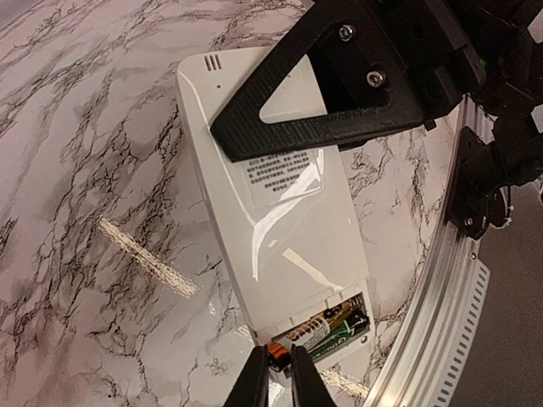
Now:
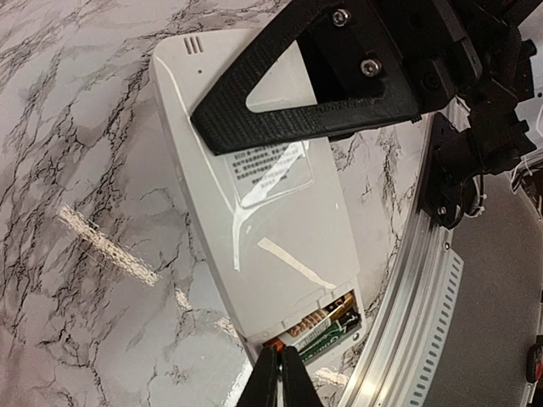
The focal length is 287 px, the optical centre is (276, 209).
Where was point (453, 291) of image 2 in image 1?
[479, 300]
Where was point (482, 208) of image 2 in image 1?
[509, 219]
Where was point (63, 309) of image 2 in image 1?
[114, 303]
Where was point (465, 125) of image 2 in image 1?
[491, 138]
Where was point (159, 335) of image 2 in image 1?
[203, 329]
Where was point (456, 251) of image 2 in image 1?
[483, 261]
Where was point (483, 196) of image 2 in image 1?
[510, 207]
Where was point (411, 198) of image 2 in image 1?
[438, 210]
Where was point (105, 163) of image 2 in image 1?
[157, 175]
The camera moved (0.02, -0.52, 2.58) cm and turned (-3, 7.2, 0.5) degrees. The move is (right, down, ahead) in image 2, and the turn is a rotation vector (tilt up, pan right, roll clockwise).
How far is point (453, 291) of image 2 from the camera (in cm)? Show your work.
Same point in image 1: (479, 300)
Lens distortion: too large to triangulate
Depth by eye ≈ 31.7 cm
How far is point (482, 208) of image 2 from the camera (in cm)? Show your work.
Same point in image 1: (509, 219)
Lens distortion: too large to triangulate
Depth by eye ≈ 38.5 cm
